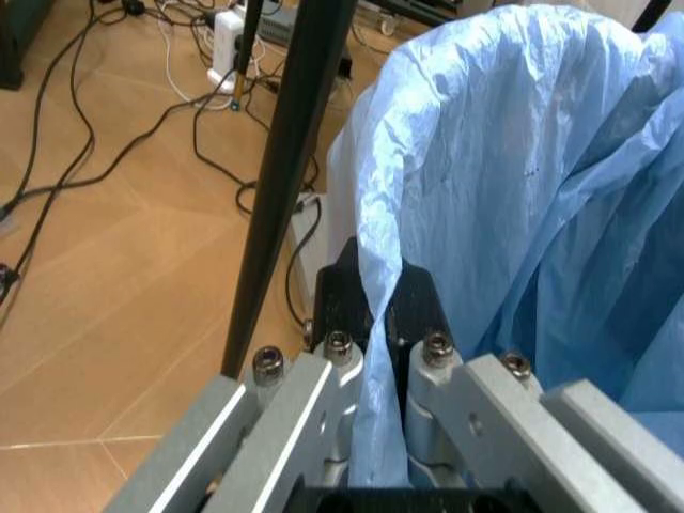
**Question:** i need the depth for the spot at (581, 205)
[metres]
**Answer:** Roughly 0.164 m.

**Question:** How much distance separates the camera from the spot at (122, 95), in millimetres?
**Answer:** Roughly 928 mm.

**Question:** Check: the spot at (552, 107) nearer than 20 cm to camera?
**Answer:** Yes.

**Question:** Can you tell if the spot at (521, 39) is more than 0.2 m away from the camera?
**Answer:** No.

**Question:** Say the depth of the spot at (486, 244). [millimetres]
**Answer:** Roughly 176 mm.

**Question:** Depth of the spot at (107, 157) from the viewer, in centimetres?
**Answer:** Roughly 79.8 cm.

